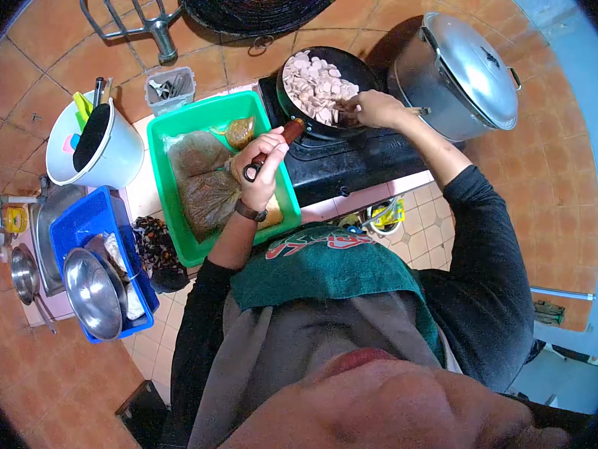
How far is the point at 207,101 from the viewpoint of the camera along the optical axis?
508 mm

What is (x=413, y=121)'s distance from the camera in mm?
312

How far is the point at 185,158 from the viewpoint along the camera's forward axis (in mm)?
513

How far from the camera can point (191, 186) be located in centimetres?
53.9

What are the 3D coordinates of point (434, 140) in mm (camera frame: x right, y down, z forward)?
(218, -134, 303)

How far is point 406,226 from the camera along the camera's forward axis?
1.717 m

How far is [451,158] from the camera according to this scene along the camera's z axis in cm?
29.8

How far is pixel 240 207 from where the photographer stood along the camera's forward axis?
0.368 m

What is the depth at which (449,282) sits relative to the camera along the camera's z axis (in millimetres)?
245

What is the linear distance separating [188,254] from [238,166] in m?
0.289

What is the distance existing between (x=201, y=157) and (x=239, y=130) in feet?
0.415

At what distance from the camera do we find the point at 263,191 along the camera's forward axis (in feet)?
1.104

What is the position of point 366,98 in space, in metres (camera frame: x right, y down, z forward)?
(0.120, -0.225, 0.353)

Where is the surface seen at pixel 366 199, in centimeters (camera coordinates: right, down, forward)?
(21.1, -7.9, 69.7)
